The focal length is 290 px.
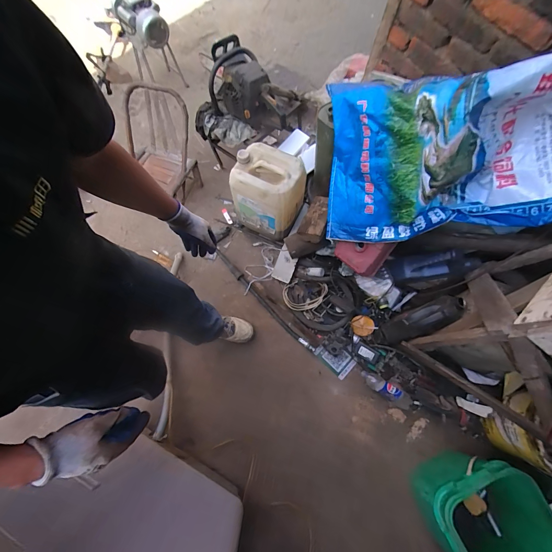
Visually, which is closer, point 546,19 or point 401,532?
point 546,19

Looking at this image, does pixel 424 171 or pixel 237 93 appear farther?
pixel 237 93

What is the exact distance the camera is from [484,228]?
100.8 centimetres

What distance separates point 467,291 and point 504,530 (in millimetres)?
840

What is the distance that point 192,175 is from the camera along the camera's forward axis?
1687mm

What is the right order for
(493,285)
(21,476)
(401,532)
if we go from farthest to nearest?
(401,532) → (493,285) → (21,476)

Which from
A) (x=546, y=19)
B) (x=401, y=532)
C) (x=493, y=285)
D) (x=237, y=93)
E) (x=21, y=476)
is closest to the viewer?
(x=21, y=476)

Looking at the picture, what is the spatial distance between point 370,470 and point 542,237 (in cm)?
101.5

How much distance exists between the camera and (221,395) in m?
1.25

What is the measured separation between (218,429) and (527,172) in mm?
1361

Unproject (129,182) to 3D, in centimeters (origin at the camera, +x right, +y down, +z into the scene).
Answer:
(-25.8, -16.4, 51.6)

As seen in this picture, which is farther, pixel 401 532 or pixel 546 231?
pixel 401 532

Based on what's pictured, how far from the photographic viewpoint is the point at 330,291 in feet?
4.31

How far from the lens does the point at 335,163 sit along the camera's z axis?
109.7 cm

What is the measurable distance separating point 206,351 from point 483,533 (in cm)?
122.9

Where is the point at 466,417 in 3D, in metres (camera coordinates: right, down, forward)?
(0.748, 0.556, 1.156)

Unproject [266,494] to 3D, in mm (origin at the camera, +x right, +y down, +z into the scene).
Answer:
(-37, 833, 1121)

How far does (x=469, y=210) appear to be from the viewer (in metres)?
0.90

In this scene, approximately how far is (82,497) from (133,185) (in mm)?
699

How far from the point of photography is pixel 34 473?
14.88 inches

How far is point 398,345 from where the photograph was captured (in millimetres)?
1177

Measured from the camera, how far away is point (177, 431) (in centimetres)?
117.0

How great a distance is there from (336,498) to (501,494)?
627 mm
